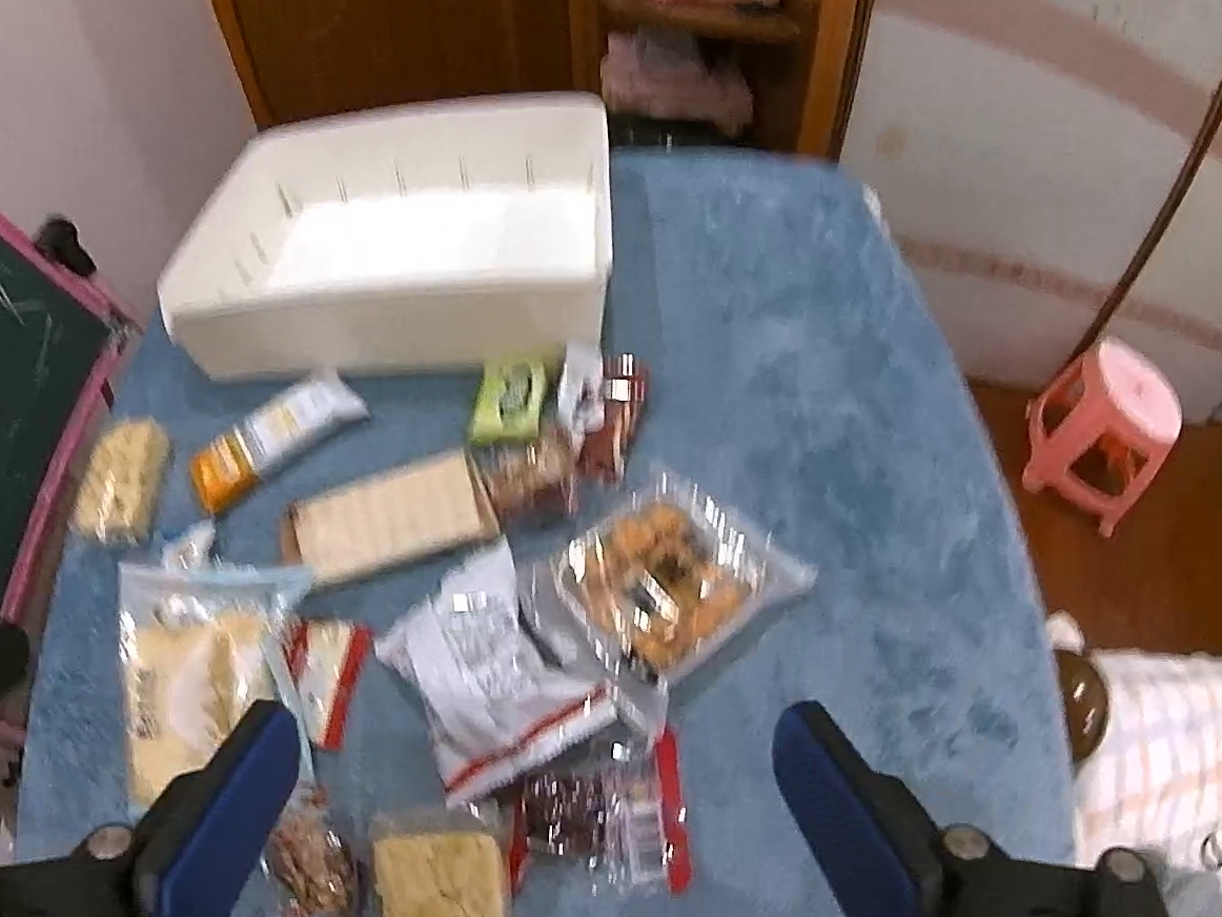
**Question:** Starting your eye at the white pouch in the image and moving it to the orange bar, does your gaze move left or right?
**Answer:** Left

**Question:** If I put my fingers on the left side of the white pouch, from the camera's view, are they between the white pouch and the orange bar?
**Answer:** Yes

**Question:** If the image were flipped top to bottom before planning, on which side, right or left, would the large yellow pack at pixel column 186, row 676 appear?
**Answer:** Left

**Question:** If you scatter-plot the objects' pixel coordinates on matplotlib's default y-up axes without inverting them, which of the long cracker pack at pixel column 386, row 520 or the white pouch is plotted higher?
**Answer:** The white pouch

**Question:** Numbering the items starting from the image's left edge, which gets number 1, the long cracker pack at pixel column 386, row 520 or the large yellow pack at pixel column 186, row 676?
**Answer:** The large yellow pack

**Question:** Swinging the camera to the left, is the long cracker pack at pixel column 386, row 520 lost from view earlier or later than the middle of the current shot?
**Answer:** Later

